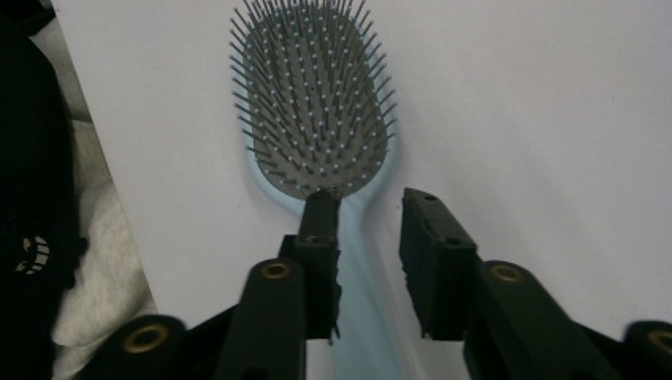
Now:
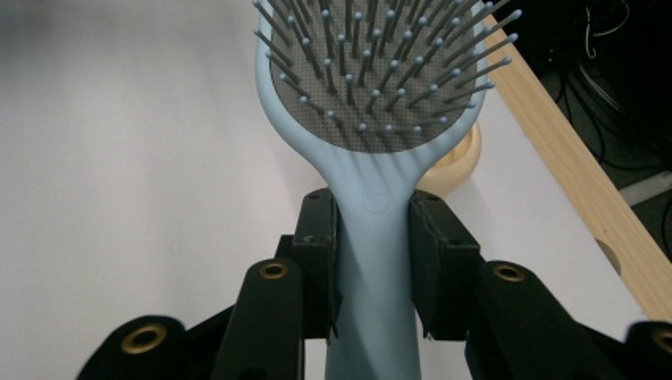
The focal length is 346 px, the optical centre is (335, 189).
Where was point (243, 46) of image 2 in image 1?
out of view
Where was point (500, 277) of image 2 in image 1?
on the gripper
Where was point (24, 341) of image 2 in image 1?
[133, 42]
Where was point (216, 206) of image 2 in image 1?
out of view
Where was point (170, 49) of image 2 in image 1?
out of view
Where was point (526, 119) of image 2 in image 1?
out of view
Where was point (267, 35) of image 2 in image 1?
moved
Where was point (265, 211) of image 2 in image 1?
out of view
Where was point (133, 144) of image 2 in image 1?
out of view
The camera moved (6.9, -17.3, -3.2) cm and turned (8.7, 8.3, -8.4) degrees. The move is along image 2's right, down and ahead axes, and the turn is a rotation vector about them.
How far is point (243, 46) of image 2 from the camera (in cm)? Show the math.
In image 1: out of view, so can't triangulate
Depth by eye ~ 35.7 cm
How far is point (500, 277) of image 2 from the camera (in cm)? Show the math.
In image 1: it moves with the camera, so can't triangulate
Depth by eye ~ 6.5 cm
